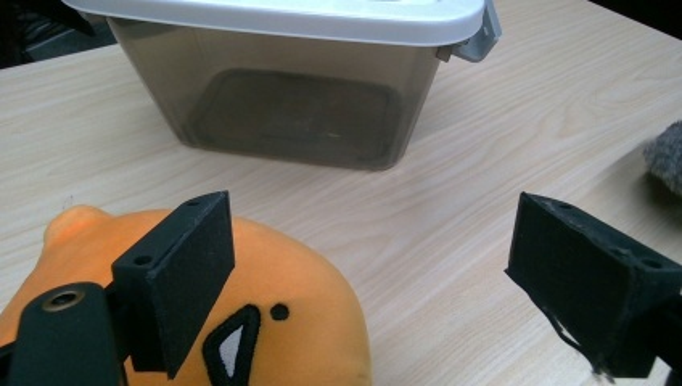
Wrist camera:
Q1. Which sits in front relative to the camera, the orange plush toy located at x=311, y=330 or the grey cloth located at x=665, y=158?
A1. The orange plush toy

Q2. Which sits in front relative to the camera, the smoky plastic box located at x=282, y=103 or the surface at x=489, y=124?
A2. The smoky plastic box located at x=282, y=103

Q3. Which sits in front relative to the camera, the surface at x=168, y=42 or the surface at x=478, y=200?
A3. The surface at x=168, y=42

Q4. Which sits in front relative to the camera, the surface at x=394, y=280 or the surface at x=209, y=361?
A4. The surface at x=209, y=361

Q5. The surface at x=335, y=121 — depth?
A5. About 9.5 in

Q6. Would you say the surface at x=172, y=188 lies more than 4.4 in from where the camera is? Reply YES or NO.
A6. YES

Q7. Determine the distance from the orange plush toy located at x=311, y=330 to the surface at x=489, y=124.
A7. About 11.3 in

